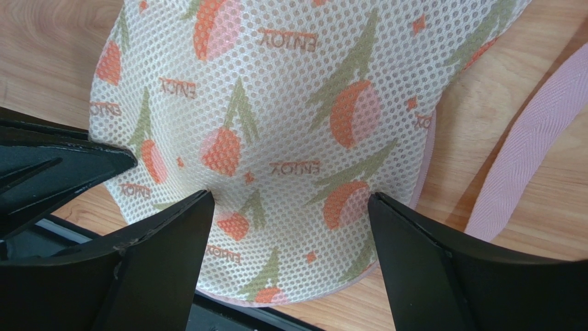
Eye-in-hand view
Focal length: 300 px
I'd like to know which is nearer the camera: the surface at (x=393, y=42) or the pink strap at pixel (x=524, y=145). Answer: The surface at (x=393, y=42).
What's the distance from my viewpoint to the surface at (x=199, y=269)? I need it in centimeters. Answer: Around 13.2 centimeters.
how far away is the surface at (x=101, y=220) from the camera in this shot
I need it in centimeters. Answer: Around 25.2 centimeters.
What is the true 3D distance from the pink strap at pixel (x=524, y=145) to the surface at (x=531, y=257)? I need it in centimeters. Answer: Around 9.5 centimeters.
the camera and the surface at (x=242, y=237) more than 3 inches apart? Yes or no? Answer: Yes.
